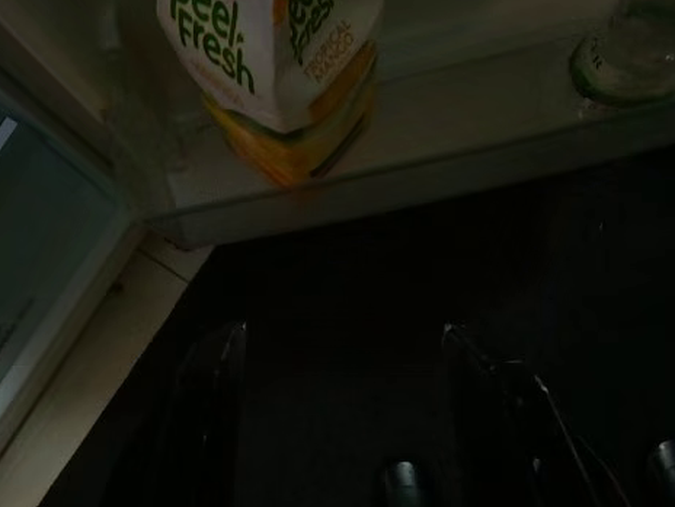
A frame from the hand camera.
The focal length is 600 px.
- I need to know which is nearer the camera, the surface at x=576, y=447 or the surface at x=637, y=42.
- The surface at x=576, y=447
- how far the surface at x=230, y=327 from the surface at x=637, y=42
I need it in centimetres.
- 26.8 centimeters
- What is the Euclidean distance between the surface at x=150, y=337 and the surface at x=265, y=38, in centimetres?
- 54.4 centimeters
- Does the surface at x=230, y=327 or the surface at x=150, y=337 sit farther from the camera?
- The surface at x=150, y=337
- Which has the lower depth value, the surface at x=265, y=38 or the surface at x=149, y=130?
- The surface at x=265, y=38
- what is distance of the surface at x=261, y=147 to the camera
I need it in centimetres.
- 29.5 centimeters
- Say how far the surface at x=576, y=447 is from the surface at x=261, y=147. I need it in centimetres.
- 24.3 centimeters
